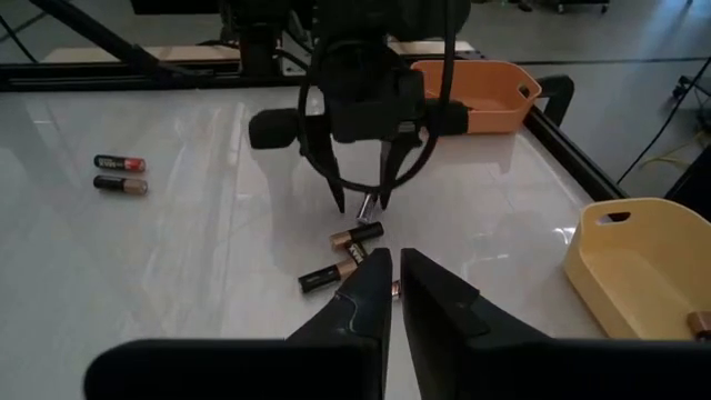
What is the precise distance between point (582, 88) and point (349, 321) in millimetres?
3014

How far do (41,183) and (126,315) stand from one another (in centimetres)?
21.1

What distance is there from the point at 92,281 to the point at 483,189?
37.6 centimetres

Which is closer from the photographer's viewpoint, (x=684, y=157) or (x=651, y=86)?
(x=684, y=157)

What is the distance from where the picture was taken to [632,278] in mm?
308

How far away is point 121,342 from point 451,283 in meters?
0.273

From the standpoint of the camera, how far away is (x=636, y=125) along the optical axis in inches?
84.62

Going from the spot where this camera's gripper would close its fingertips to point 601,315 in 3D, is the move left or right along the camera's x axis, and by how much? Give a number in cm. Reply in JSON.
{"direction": "right", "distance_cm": 17.1}

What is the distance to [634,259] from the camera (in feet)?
1.053

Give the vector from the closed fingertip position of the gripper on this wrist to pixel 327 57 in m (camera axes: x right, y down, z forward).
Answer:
(-0.033, -0.122, 0.149)

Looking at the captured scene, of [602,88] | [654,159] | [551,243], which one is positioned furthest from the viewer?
[602,88]

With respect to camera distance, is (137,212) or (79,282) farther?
(137,212)

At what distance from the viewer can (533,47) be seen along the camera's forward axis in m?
3.045

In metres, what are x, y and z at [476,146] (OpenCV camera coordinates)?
(0.148, -0.071, 0.455)

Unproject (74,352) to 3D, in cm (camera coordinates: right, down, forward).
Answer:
(-19.7, 10.5, 24.8)

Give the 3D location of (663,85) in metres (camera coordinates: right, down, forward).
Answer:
(2.213, -0.850, 2.586)

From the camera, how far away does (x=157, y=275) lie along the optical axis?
0.972ft

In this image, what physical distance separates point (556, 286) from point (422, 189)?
15.5 cm

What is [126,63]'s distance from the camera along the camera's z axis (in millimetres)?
539

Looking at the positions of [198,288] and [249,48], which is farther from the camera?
[249,48]

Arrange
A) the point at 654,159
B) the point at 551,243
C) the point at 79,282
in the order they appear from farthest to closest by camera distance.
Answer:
the point at 654,159, the point at 551,243, the point at 79,282

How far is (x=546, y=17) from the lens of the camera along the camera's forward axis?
3.691 meters

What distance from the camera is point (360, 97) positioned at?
0.824ft

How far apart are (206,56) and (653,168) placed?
2155 millimetres

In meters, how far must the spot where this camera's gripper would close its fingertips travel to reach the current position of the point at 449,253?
0.230

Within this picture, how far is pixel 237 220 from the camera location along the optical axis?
34.5 centimetres

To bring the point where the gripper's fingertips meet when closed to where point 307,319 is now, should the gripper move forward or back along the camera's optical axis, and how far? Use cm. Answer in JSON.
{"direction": "forward", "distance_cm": 16.4}
